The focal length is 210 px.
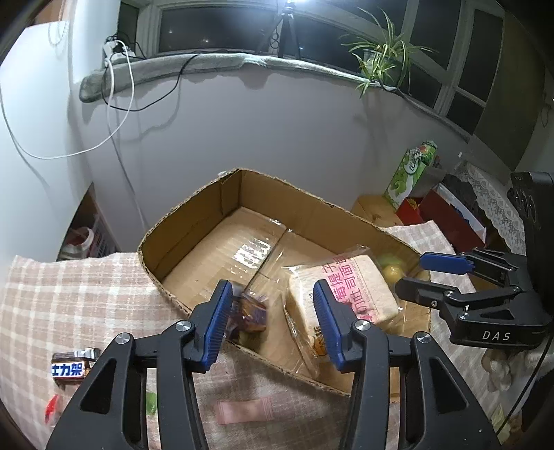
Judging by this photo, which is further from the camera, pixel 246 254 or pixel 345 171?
pixel 345 171

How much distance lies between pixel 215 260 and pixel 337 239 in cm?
14.2

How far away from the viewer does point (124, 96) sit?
339mm

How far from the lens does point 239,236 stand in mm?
251

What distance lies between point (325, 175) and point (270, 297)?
1.874 ft

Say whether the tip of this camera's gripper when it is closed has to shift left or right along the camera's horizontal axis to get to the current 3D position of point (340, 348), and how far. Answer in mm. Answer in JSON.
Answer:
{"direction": "right", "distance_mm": 25}

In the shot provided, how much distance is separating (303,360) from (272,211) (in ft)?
0.585

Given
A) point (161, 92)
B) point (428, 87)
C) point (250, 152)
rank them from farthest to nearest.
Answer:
point (428, 87), point (250, 152), point (161, 92)

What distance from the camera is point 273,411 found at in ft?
0.440

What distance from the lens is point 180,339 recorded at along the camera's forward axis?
2.57 inches

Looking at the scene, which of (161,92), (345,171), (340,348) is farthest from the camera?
(345,171)

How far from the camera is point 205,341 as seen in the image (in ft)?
0.225

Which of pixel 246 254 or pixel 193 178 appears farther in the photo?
pixel 193 178

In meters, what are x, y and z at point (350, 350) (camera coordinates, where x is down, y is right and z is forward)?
(0.043, 0.028, 0.064)

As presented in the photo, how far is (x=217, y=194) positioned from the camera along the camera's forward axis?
23.8 centimetres

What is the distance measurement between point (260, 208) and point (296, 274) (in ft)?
0.389

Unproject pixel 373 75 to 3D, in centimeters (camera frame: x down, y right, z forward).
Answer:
(-37.7, 24.4, 37.5)

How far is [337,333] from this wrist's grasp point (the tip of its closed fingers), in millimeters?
63

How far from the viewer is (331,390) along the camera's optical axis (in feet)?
0.341

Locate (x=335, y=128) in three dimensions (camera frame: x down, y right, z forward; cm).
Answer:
(-30.1, 18.4, 56.1)

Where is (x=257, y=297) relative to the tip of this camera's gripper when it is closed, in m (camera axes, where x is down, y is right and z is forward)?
(0.032, -0.016, 0.074)

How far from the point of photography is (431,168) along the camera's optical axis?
0.623m

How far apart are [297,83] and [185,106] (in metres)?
0.284

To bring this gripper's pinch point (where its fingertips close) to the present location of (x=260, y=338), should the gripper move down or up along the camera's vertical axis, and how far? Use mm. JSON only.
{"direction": "down", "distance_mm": 64}

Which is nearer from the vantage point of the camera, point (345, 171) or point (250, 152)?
point (250, 152)

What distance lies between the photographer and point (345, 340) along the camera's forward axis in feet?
0.224

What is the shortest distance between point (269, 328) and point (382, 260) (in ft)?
0.499
